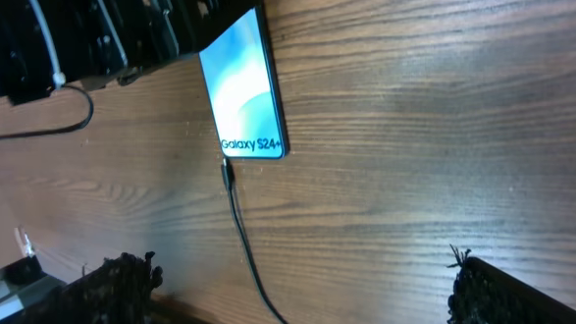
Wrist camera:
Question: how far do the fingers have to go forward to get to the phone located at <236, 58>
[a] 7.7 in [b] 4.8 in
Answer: [a]

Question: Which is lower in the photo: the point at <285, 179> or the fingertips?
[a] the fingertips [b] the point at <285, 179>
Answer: [a]

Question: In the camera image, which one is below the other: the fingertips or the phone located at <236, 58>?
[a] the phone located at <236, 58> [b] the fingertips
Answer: [b]

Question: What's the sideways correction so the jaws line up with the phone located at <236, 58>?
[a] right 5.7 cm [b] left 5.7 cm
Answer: [b]

